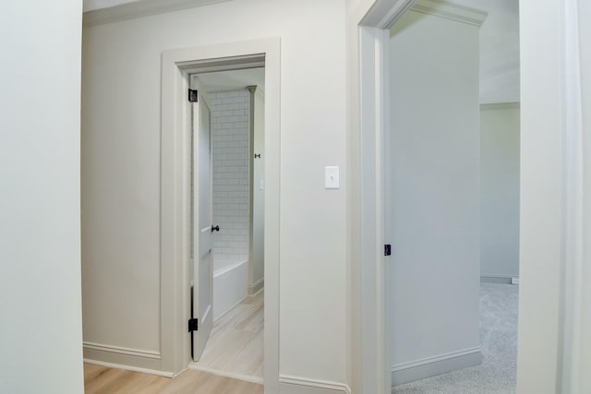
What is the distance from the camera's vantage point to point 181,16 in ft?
6.69

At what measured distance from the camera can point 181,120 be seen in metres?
2.07

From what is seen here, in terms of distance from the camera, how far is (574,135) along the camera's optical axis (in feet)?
1.58

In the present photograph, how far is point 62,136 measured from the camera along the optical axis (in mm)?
851

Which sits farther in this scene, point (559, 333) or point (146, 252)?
point (146, 252)

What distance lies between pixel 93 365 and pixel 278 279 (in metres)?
1.61

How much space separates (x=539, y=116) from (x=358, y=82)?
1.09 meters

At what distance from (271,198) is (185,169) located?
0.69 meters

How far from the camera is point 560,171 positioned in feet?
1.64

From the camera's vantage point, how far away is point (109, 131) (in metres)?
2.16

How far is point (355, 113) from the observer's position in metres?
1.56

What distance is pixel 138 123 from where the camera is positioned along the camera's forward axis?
6.92 ft

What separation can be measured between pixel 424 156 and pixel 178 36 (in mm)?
1901

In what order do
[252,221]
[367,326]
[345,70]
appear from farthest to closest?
1. [252,221]
2. [345,70]
3. [367,326]

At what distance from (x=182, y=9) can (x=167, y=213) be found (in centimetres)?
142

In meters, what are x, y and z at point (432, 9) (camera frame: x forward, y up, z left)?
(2.01, 1.28, -0.94)

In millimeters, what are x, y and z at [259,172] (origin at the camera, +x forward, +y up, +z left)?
(3992, 339, 496)

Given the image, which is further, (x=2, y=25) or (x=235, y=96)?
(x=235, y=96)

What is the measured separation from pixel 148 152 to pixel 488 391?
2.76 m

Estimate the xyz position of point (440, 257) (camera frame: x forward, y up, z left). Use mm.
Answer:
(2062, -428, -1015)

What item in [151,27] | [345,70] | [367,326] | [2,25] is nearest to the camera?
[2,25]

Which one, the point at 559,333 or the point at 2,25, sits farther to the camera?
the point at 2,25

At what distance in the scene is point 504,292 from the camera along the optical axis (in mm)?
3873
